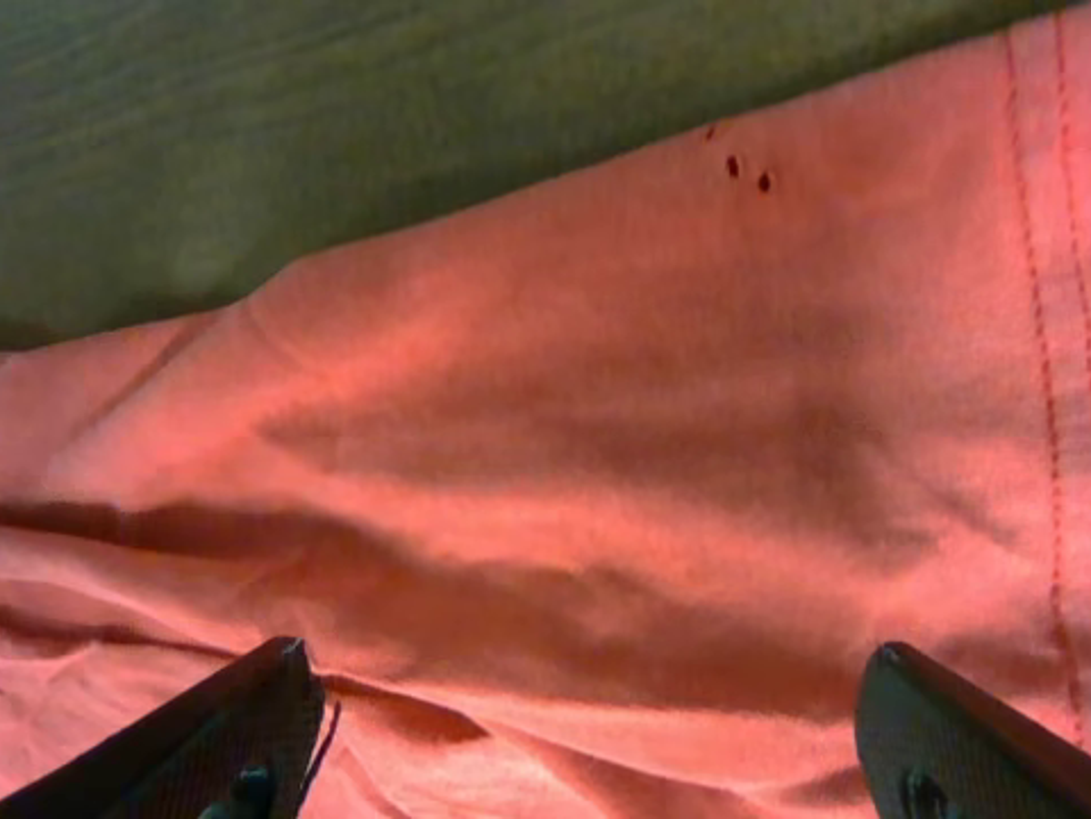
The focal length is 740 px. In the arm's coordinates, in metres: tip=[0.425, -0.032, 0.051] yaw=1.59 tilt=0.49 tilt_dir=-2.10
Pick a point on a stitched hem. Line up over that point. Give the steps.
Stitched hem: pixel (1083, 410)
Where the gripper would land: (701, 541)
Gap right in the picture ~ 0.061 m
Gap up in the picture ~ 0.031 m
Picture right, in the arm's axes = (cos(yaw), sin(yaw)) = (cos(1.59), sin(1.59)) = (-0.019, 1.000)
Picture up, in the arm's axes = (-sin(yaw), cos(yaw)) = (-1.000, -0.019)
Move = gap right * picture right + gap up * picture up = 0.061 * (-0.019, 1.000) + 0.031 * (-1.000, -0.019) = (-0.032, 0.060) m
Goal = tip + move = (0.425, -0.032) + (-0.032, 0.060) = (0.393, 0.028) m
Length of the move = sqrt((-0.032)**2 + 0.060**2) = 0.068 m
Lined up to begin with (within 0.02 m)? 0.068 >= 0.02, so no
